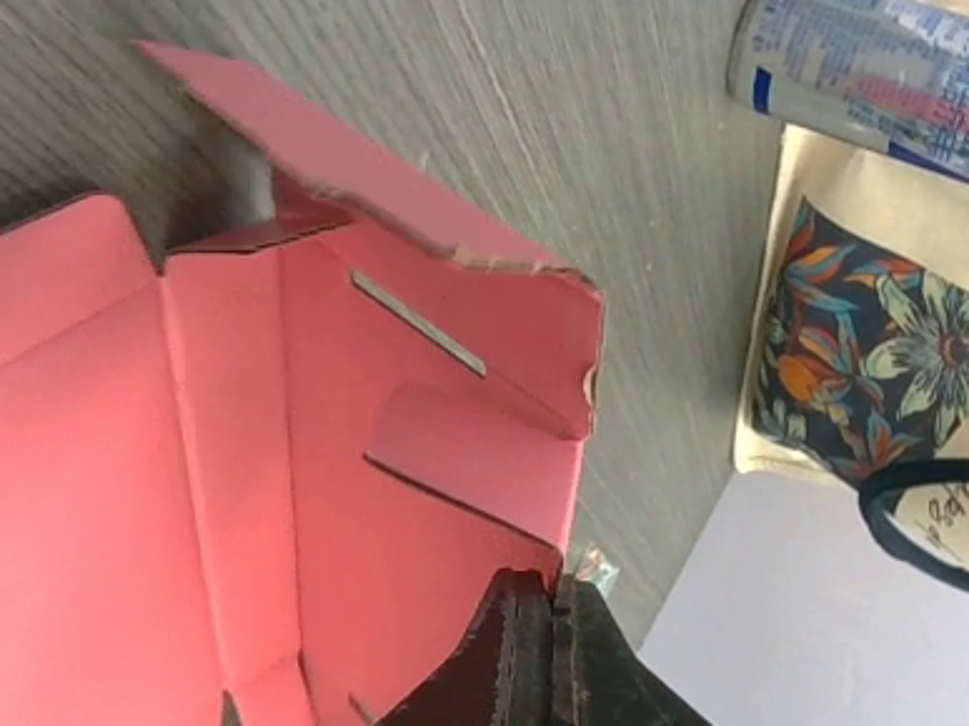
- If we only count the gripper's forward direction, how far is the paper box at x=91, y=494 from the fingertips?
[A] 0.9 centimeters
[B] 1.6 centimeters
[C] 0.5 centimeters
[D] 2.8 centimeters
- D
- Determine whether the gripper is lined up with the paper box at x=91, y=494 to a tolerance of 5.1 centimeters.
[A] Yes
[B] No
- B
